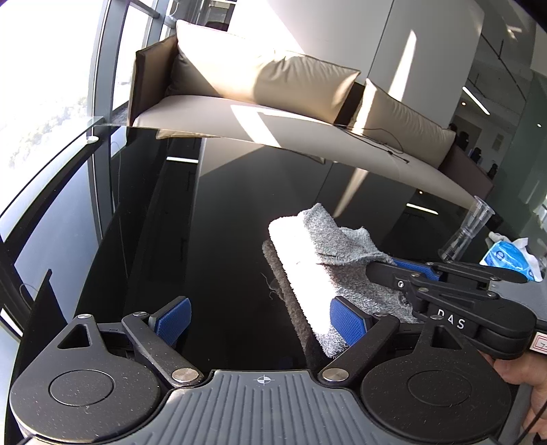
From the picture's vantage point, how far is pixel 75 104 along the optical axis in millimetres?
1318

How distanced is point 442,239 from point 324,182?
0.273 m

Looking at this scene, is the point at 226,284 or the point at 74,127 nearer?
the point at 226,284

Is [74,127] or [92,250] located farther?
[74,127]

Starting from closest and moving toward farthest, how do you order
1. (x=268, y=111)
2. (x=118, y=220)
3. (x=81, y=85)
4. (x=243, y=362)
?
(x=243, y=362) → (x=118, y=220) → (x=268, y=111) → (x=81, y=85)

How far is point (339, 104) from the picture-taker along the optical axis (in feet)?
4.151

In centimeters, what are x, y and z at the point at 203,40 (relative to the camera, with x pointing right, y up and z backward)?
(-27.3, 93.2, -91.6)

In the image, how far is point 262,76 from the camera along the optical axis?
1.053 metres

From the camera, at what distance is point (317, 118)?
4.193 ft

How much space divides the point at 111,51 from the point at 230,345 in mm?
2259

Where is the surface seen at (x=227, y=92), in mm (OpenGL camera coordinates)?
(-166, 702, -1078)

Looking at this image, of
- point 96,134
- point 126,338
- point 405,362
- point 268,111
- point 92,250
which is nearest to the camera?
point 405,362

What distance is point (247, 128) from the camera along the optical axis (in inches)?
29.07

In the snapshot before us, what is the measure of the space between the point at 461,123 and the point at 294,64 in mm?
5854

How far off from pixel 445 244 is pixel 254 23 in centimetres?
155.8

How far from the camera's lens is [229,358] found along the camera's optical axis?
0.518 ft

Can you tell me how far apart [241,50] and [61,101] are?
1254 millimetres

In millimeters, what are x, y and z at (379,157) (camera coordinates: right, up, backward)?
(485, 336, -943)

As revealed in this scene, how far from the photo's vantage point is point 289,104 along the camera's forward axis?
117.0 centimetres

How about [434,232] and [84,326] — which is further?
[434,232]

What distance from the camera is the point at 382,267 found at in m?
0.190

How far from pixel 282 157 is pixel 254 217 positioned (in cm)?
22.1

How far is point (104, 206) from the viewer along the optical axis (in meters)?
0.237
